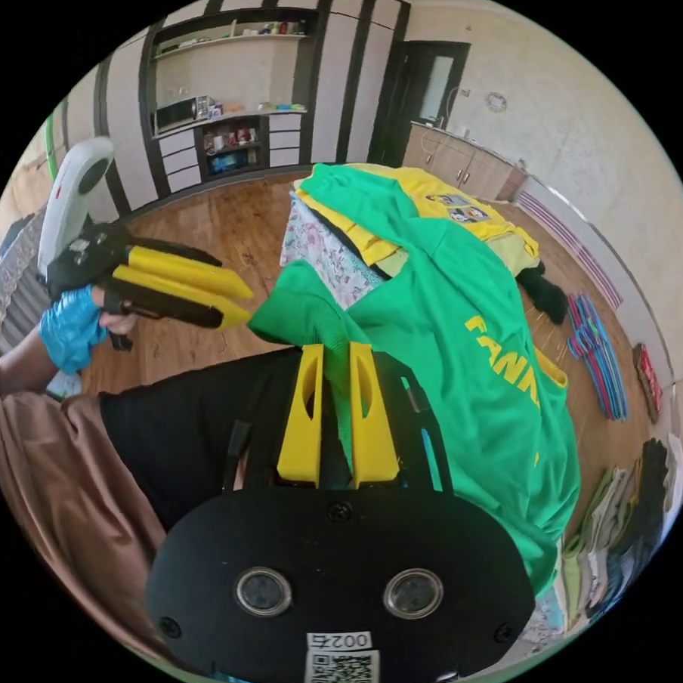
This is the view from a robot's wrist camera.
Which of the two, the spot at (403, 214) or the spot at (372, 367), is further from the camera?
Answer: The spot at (403, 214).
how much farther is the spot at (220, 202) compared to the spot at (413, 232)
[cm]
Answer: Roughly 130 cm.
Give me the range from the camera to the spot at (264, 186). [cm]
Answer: Roughly 186 cm.
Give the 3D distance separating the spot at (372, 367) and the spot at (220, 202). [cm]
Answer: Roughly 240 cm.
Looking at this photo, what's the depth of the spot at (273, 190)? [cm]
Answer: Roughly 180 cm.
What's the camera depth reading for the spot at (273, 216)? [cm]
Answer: Roughly 151 cm.
